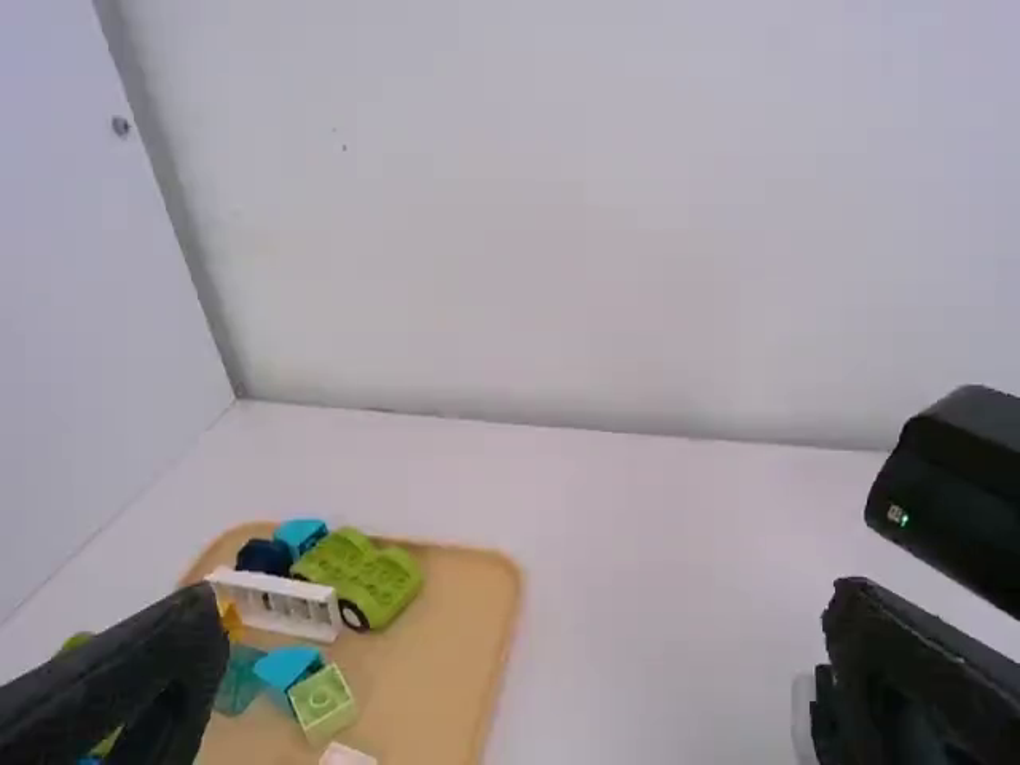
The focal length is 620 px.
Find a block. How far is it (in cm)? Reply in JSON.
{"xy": [321, 700], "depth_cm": 38.5}
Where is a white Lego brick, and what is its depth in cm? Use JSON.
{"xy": [274, 604], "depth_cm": 44.3}
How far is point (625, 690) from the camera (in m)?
0.401
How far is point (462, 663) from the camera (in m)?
0.421
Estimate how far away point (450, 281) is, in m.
0.613
